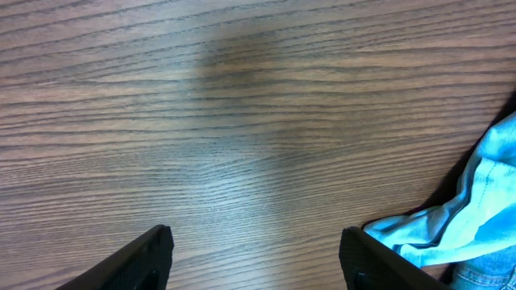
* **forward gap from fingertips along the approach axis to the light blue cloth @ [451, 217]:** 9.5 centimetres.
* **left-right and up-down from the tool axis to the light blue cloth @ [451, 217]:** 15.8 centimetres to the right / 7.1 centimetres down.
